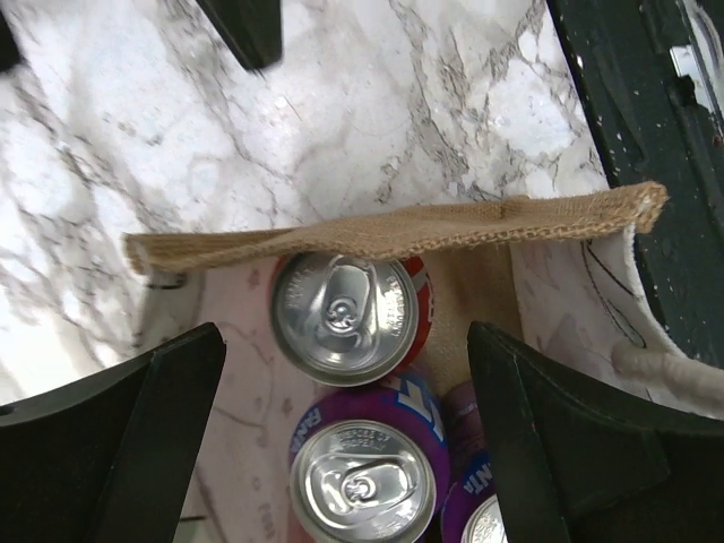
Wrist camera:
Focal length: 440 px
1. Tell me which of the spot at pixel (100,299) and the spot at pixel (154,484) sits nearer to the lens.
spot at pixel (154,484)
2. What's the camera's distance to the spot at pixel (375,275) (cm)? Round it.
15
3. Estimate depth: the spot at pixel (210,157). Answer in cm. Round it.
28
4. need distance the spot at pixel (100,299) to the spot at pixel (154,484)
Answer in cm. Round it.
23
